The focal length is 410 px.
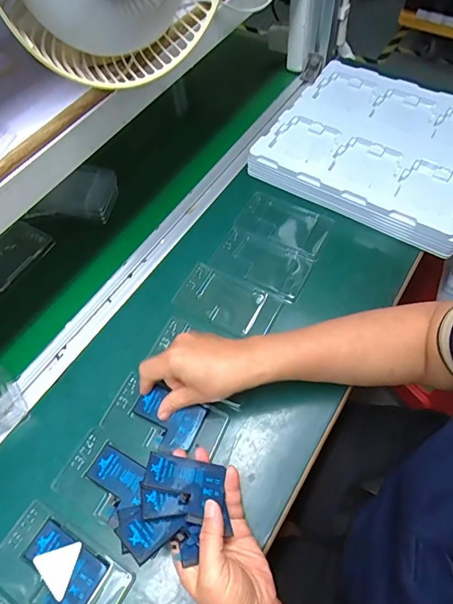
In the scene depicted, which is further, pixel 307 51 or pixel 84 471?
pixel 307 51

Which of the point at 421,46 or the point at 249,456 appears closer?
the point at 249,456

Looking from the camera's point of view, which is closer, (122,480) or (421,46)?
(122,480)

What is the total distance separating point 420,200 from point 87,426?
0.513 meters

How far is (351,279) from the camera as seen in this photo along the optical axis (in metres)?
0.552

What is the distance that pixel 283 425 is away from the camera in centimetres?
45.3

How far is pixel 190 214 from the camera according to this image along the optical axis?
24.61 inches

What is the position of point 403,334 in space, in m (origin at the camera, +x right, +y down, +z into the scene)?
(0.179, 0.033, 0.411)

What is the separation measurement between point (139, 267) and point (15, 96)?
24.9cm

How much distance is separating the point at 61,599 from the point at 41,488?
0.335 feet

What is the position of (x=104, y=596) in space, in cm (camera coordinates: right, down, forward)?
(-11.2, 27.3, 37.7)

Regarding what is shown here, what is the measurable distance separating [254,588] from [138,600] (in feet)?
0.383

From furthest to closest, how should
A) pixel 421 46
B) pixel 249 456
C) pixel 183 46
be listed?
pixel 421 46 → pixel 249 456 → pixel 183 46

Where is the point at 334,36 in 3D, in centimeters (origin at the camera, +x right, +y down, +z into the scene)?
(19.0, -46.6, 71.5)

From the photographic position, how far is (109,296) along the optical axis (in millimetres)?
552

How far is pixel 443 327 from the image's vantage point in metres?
0.383

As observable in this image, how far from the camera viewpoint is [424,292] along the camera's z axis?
780 mm

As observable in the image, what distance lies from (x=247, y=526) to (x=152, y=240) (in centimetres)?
38.7

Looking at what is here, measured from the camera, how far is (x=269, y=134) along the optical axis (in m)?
0.636

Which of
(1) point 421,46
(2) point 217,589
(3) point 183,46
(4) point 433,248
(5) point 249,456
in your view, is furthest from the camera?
(1) point 421,46

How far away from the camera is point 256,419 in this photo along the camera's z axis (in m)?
0.455

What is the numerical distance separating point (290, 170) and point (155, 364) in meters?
0.354

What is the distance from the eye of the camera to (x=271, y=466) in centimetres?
42.9
